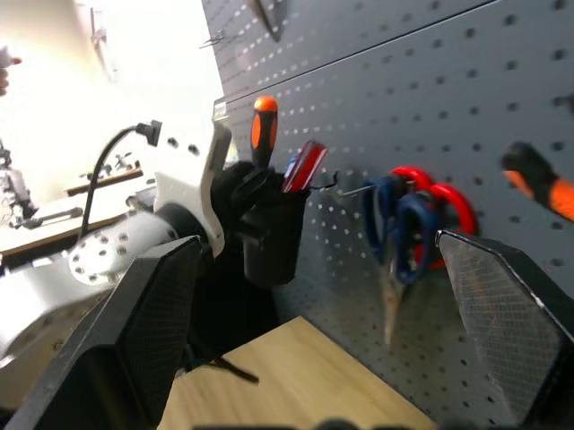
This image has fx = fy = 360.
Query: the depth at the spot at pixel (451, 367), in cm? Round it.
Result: 33 cm
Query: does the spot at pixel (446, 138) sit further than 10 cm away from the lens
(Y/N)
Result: Y
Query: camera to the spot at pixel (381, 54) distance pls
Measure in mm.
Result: 280 mm
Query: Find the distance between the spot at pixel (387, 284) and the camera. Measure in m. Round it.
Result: 0.37 m
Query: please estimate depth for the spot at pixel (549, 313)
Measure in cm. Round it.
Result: 6 cm
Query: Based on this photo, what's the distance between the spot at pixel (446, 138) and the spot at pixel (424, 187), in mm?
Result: 40 mm
